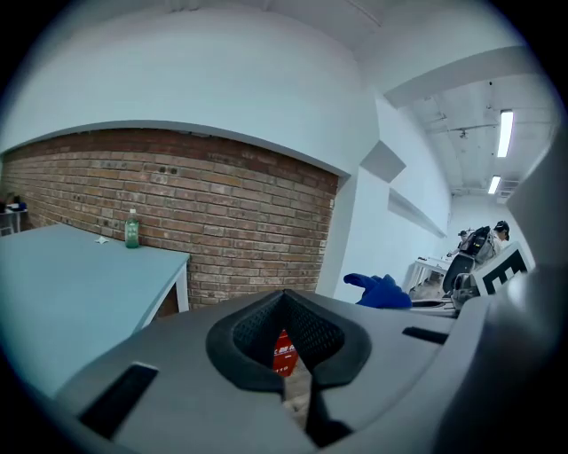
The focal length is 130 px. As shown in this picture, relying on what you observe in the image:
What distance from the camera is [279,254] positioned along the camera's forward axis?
0.88m

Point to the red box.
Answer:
(282,353)

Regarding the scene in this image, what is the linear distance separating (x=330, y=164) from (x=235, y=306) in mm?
887

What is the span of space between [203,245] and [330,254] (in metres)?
0.86

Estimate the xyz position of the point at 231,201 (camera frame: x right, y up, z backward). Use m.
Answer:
(-0.297, 0.137, -0.736)

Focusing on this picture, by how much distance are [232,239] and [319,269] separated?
2.301 feet

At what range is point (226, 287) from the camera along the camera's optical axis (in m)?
0.78

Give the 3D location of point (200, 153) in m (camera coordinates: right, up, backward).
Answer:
(-0.467, 0.405, -0.635)

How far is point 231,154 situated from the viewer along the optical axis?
0.70 m

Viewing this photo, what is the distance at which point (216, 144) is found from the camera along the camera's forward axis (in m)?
0.66

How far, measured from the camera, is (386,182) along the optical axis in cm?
92.3

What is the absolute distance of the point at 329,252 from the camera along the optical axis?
97.2 cm

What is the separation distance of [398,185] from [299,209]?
1.07m

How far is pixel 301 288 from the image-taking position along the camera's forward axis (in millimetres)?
985

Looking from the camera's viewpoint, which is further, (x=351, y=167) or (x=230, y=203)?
(x=351, y=167)

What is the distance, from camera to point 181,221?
64.8cm

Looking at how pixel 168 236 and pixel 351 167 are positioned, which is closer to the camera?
pixel 168 236

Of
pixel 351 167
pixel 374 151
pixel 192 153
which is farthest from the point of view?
pixel 351 167
